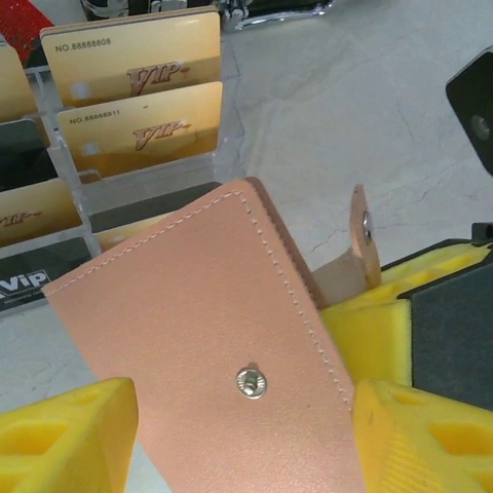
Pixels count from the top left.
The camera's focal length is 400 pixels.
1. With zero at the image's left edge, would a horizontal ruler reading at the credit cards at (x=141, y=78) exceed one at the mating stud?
no
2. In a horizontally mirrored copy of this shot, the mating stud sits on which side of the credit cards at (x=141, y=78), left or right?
left
